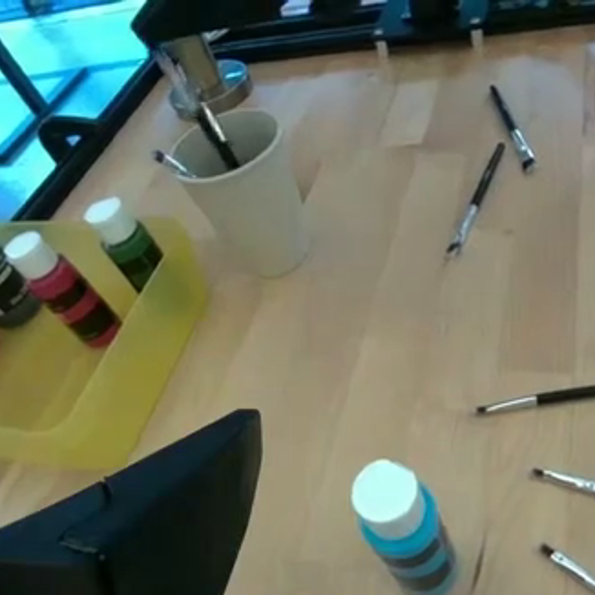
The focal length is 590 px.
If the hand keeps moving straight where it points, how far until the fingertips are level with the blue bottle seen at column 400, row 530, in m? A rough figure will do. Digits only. 0.10
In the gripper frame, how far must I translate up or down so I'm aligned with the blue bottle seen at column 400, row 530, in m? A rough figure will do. 0.10 down
